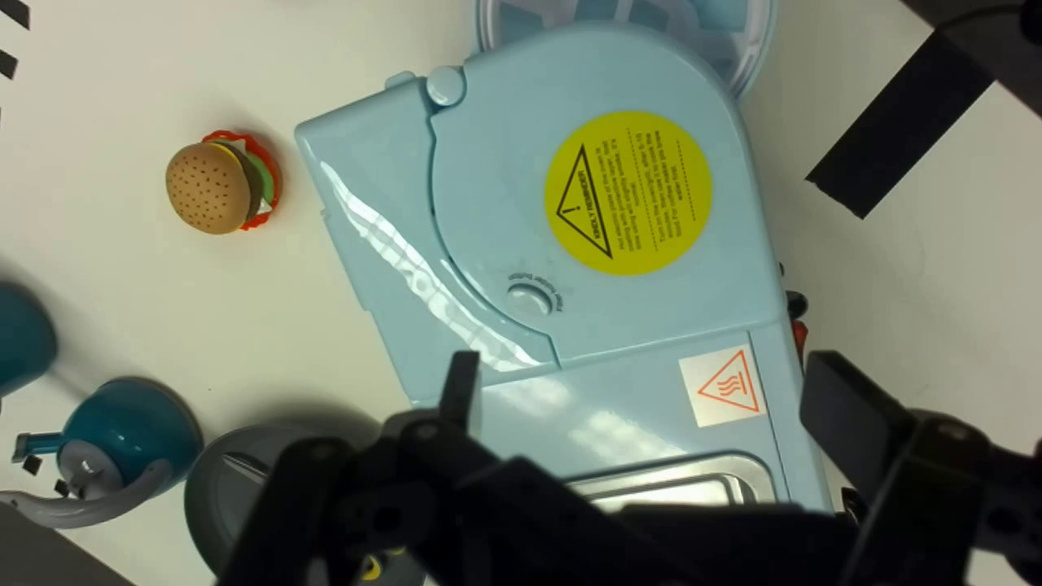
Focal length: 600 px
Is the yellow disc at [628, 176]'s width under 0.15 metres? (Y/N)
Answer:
Y.
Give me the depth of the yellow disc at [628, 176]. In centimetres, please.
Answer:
23.6 centimetres.
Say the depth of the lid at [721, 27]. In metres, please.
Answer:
0.238 metres.
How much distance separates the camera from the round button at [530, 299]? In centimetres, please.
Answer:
25.8 centimetres.
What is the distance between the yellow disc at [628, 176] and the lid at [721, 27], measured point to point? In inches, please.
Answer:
2.8 inches.
